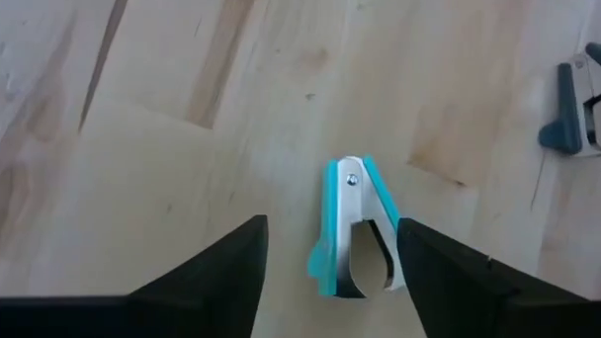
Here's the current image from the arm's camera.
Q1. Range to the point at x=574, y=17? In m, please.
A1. ~0.163 meters

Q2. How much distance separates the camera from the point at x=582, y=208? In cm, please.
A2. ~15.7 centimeters

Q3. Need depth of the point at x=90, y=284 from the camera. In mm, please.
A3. ~103 millimeters

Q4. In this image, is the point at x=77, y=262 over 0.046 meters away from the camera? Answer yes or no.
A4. yes

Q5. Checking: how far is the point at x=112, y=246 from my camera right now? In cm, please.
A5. ~10.5 centimeters

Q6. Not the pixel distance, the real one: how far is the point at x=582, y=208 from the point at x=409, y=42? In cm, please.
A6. ~12.2 centimeters

